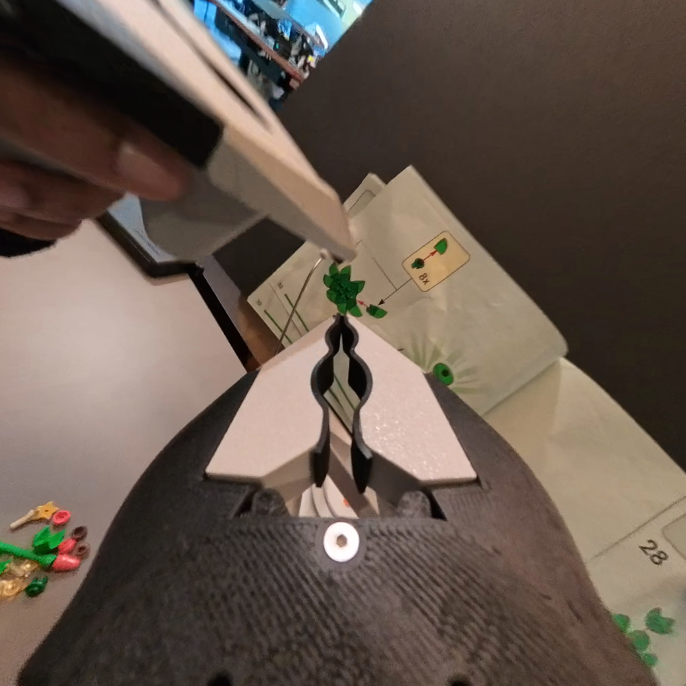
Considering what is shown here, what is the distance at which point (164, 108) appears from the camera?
66 millimetres

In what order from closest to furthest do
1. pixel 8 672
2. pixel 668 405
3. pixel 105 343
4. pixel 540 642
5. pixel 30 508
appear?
pixel 540 642 < pixel 668 405 < pixel 8 672 < pixel 30 508 < pixel 105 343

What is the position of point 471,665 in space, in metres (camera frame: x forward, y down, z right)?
(0.038, 0.043, 0.017)

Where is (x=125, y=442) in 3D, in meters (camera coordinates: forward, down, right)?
(0.220, 0.076, -0.166)

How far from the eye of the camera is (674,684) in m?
0.111

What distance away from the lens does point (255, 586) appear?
0.045 m

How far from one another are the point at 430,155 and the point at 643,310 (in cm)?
12.0

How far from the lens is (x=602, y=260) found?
0.412ft

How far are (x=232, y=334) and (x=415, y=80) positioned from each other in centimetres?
29.1

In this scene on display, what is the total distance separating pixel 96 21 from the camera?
0.055 metres

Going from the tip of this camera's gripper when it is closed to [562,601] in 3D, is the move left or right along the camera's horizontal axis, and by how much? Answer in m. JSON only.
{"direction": "right", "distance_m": 0.035}

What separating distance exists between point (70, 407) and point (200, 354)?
4.31 inches

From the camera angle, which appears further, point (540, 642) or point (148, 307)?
point (148, 307)

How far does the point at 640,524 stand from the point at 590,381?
0.059 m

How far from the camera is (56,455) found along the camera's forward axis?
19.4 centimetres

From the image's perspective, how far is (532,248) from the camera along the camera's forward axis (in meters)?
0.134

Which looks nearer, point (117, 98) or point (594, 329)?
point (117, 98)

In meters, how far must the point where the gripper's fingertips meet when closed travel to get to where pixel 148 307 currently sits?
0.256

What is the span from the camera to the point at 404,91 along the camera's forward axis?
157 millimetres

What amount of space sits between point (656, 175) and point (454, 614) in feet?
0.582

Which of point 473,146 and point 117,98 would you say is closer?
point 117,98

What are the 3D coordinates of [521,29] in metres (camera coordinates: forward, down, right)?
(0.140, -0.152, 0.087)

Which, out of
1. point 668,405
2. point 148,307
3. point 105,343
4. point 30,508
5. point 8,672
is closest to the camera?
point 668,405

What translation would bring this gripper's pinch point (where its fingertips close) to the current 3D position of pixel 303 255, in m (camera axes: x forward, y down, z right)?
(0.019, -0.038, -0.024)

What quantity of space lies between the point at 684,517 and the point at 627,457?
27 millimetres

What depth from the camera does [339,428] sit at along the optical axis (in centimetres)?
15.3

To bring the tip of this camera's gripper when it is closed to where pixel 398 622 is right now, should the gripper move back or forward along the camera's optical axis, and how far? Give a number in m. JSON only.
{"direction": "back", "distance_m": 0.111}
